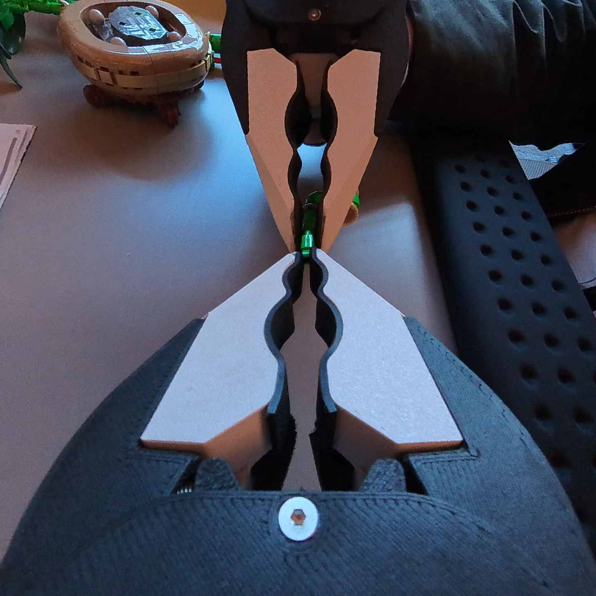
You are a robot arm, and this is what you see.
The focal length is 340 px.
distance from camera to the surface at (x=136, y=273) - 20.0 centimetres
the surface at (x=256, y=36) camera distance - 15.9 centimetres
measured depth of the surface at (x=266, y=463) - 16.1 centimetres
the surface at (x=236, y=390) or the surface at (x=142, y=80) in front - The surface at (x=236, y=390)
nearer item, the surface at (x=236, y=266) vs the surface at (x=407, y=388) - The surface at (x=407, y=388)
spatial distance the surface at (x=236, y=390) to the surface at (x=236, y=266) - 14.5 centimetres
